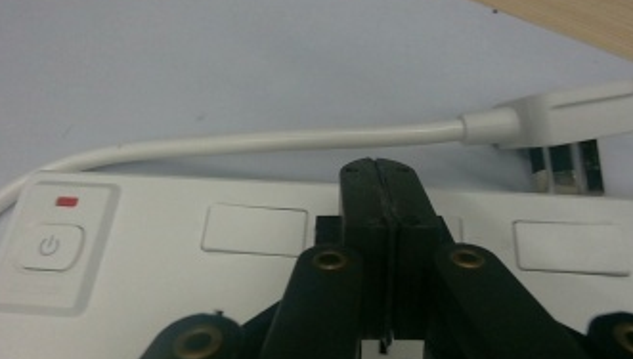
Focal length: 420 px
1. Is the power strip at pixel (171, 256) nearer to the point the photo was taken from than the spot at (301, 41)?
Yes.
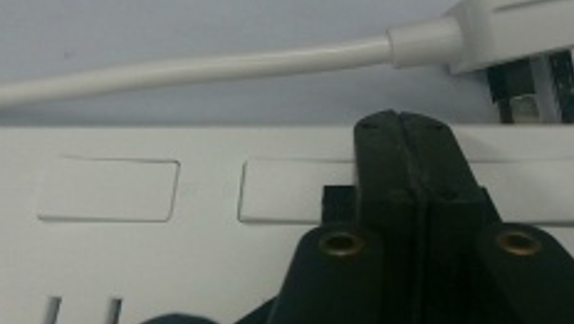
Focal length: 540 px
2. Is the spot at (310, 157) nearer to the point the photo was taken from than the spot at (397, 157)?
No.
